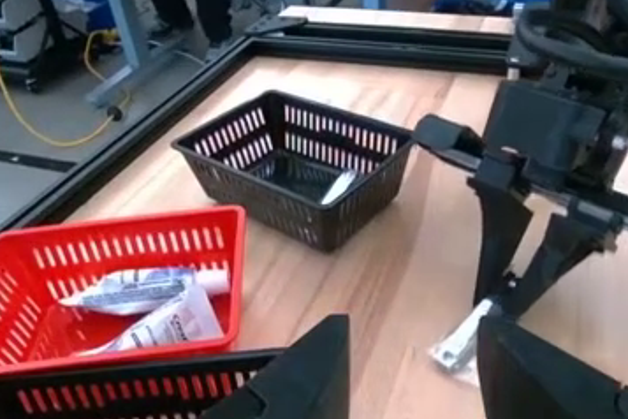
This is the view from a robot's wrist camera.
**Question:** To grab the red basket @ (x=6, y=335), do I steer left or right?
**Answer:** left

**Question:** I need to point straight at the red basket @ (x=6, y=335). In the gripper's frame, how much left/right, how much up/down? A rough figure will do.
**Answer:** left by 22 centimeters, down by 10 centimeters

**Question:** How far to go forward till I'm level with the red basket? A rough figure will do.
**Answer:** about 19 centimeters

